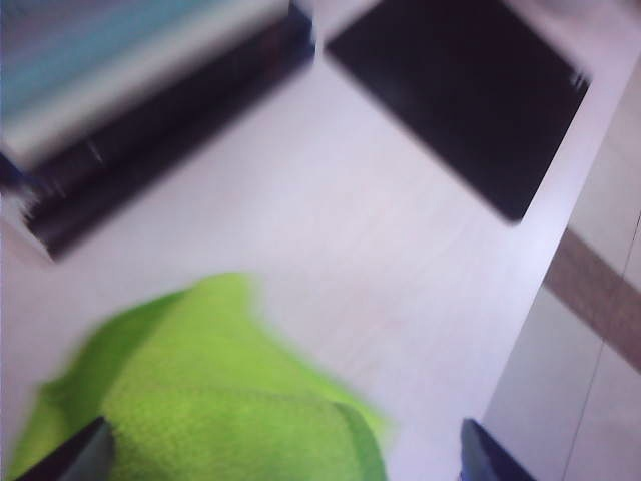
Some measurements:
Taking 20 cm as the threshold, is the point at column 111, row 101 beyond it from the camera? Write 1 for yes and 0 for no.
1
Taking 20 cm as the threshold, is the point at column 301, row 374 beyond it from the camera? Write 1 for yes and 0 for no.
1
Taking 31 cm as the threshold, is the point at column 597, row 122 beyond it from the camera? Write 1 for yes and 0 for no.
1
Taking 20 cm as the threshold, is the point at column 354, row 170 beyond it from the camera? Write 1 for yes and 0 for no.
1
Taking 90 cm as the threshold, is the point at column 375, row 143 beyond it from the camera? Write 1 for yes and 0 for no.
0
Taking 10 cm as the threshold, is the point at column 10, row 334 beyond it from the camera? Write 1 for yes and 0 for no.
1
